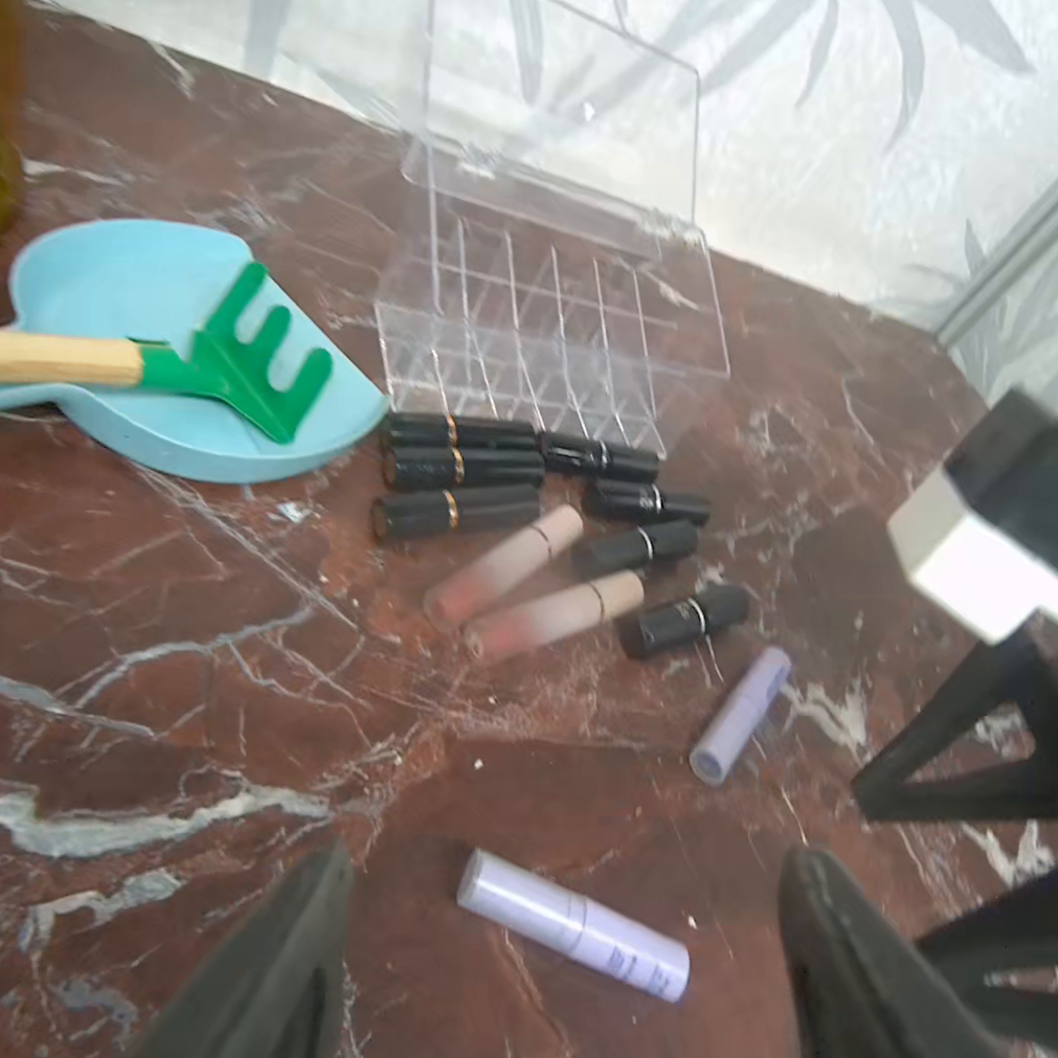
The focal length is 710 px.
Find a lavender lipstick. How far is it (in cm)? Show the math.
Pixel: (575, 926)
Opposite edges: (464, 873), (687, 980)
Apparent span = √((687 − 464)² + (980 − 873)²) = 247 px
Actual span ≈ 8.5 cm
Distance from the camera = focal length × actual span / apparent span = 710 × 8.5 / 247 = 24.4 cm
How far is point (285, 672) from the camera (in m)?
0.254
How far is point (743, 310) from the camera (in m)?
0.639
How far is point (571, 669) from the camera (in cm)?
31.2
